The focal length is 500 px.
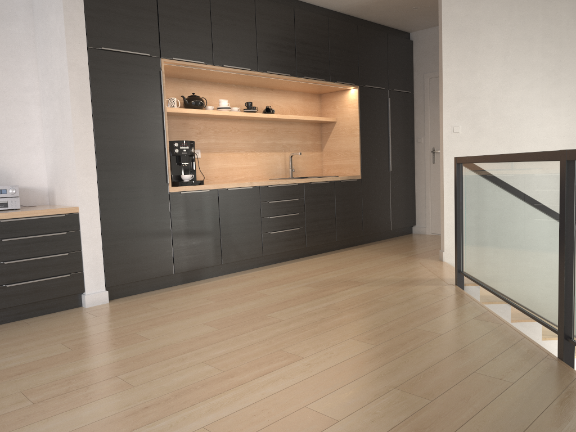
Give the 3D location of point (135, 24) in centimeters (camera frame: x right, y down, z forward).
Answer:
(-119, -149, 388)

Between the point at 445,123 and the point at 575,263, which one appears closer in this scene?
the point at 575,263

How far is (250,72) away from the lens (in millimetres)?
4710

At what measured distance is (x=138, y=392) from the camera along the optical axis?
2.22 m

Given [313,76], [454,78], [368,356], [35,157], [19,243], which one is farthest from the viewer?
[313,76]

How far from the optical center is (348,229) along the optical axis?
5834 millimetres

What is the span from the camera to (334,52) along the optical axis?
5542 mm

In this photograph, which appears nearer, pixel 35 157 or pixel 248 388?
pixel 248 388

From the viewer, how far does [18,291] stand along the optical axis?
3.37m

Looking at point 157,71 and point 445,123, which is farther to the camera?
point 445,123

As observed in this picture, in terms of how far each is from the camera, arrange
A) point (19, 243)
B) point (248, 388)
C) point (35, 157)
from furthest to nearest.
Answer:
point (35, 157) > point (19, 243) > point (248, 388)

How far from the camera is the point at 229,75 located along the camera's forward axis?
189 inches

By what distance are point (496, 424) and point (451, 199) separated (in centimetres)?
323

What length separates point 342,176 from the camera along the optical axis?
226 inches

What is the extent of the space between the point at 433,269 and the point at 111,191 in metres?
2.84

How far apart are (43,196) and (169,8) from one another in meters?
1.84

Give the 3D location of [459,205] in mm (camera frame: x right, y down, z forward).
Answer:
(1323, -80, 3840)

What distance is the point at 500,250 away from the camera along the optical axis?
3.10 m

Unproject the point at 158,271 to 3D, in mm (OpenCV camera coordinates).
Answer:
(-1068, 461, 4109)

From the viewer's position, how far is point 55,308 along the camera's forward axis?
359cm

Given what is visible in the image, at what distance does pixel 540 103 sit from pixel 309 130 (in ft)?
8.43

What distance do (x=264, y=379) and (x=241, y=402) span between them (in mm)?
233

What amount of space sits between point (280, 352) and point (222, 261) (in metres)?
2.04
